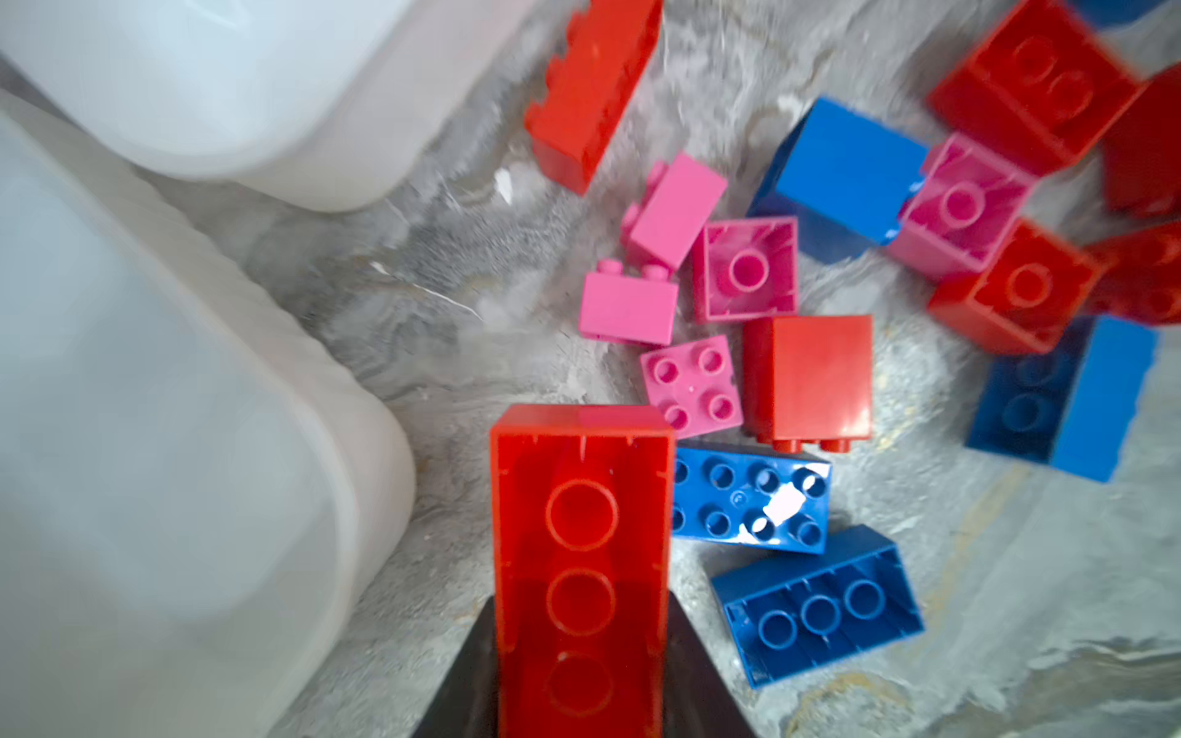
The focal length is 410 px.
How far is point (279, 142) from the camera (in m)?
0.11
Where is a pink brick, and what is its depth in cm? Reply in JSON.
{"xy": [691, 370], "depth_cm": 15.1}
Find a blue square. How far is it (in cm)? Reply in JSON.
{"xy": [843, 178], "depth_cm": 13.4}
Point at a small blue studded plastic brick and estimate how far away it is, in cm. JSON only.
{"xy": [809, 611], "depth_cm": 15.5}
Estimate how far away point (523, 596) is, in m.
0.08
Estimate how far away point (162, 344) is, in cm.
17.7
